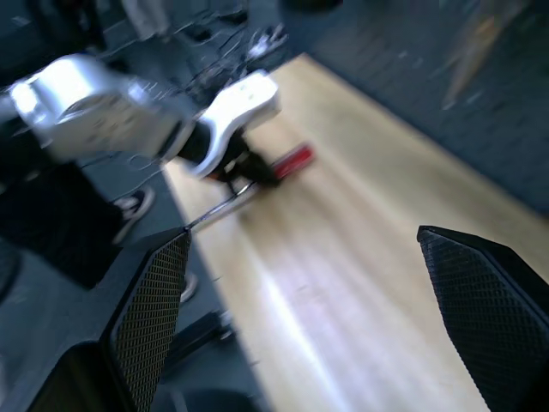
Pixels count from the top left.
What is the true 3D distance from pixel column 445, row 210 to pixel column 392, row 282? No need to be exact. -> 9 cm.
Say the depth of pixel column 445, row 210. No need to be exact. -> 33 cm.
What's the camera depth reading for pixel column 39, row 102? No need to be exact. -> 23 cm.
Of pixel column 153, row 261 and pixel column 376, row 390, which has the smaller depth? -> Pixel column 153, row 261.
